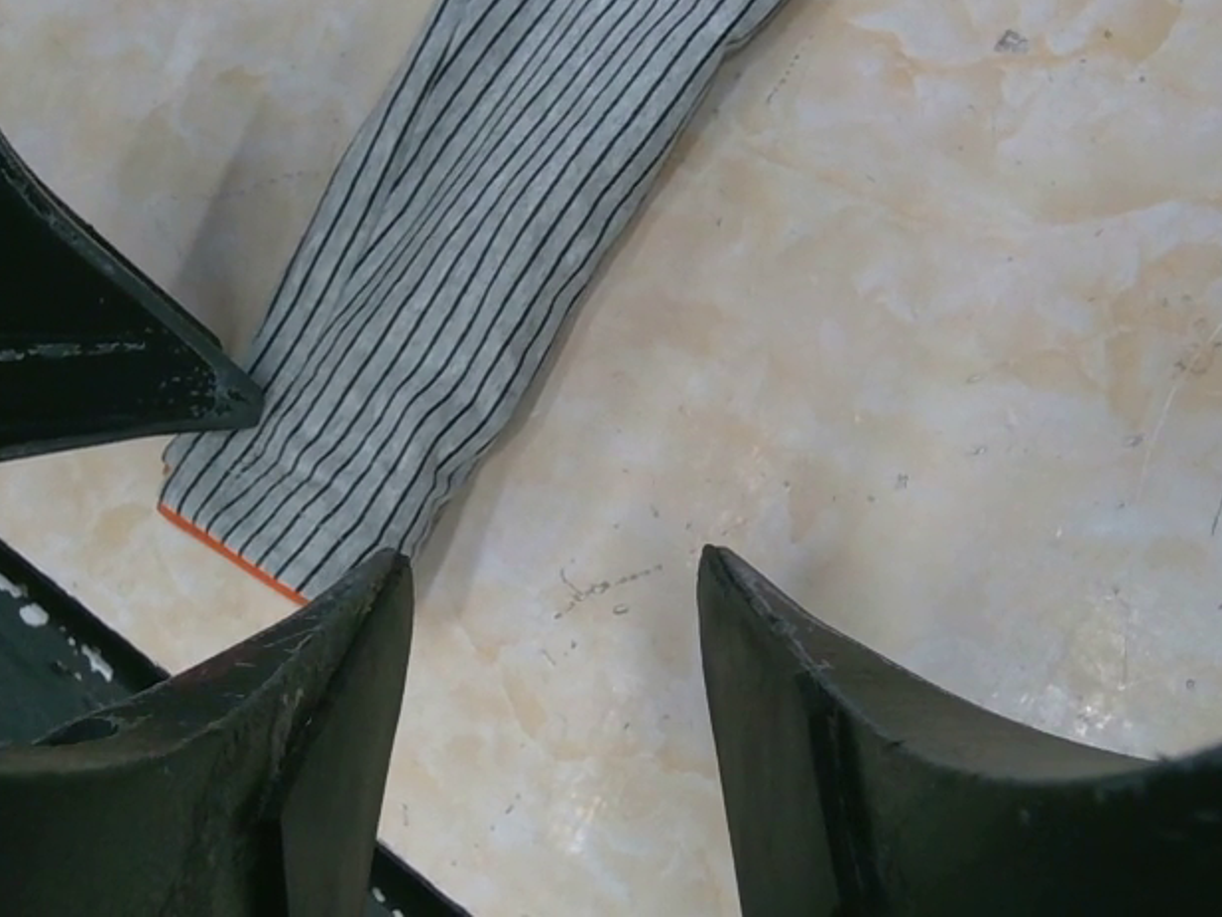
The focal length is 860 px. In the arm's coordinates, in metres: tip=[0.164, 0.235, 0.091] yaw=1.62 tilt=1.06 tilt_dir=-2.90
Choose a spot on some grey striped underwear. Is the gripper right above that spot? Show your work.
Grey striped underwear: pixel (510, 147)
Spot straight below the gripper: (658, 572)
Error right in the picture ≈ -0.035 m
Error up in the picture ≈ 0.115 m
Picture right, in the arm's axes = (cos(yaw), sin(yaw)) = (cos(1.62), sin(1.62)) = (-0.049, 0.999)
Picture up, in the arm's axes = (-sin(yaw), cos(yaw)) = (-0.999, -0.049)
Move = error right · picture right + error up · picture up = -0.035 · (-0.049, 0.999) + 0.115 · (-0.999, -0.049) = (-0.113, -0.041) m
New position = tip + move = (0.164, 0.235) + (-0.113, -0.041) = (0.051, 0.194) m
Distance to move = √((-0.113)² + (-0.041)²) = 0.120 m
Lined up (within 0.02 m)? 0.120 ≥ 0.02, so no
